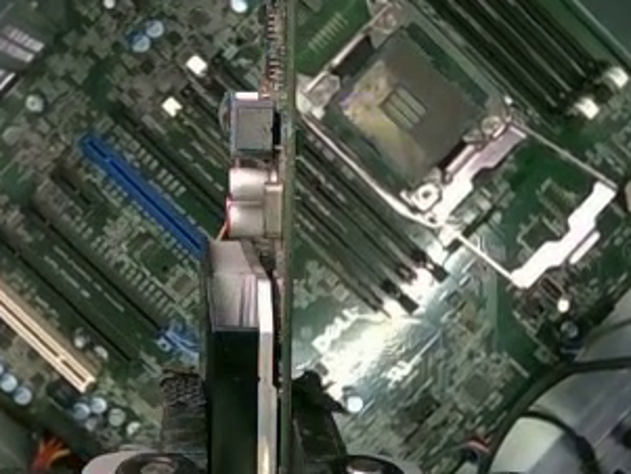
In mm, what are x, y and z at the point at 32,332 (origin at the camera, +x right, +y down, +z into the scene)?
(-132, 45, 376)

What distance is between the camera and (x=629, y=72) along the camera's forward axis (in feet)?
1.367

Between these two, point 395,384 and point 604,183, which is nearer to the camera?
point 604,183

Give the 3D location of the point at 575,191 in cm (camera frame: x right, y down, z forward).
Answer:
(12.5, -2.3, 42.0)

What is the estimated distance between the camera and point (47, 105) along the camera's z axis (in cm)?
37.5

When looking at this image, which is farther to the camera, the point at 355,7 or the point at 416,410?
the point at 416,410

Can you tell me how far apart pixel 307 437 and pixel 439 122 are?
0.291m

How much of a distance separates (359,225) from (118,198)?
0.381 ft

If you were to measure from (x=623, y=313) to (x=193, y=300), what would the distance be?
0.213 meters

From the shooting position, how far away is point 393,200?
40.5cm

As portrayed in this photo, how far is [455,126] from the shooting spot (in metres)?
0.405

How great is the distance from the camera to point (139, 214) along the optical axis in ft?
1.272

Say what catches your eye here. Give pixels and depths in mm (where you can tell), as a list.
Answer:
- gpu (248, 269)
- motherboard (376, 269): 409 mm

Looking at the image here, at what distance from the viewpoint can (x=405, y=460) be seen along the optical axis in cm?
42.3

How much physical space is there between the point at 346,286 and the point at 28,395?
0.160 m

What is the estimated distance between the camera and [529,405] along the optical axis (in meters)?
0.428

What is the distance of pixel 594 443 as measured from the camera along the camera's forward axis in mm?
454

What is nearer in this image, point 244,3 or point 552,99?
point 244,3
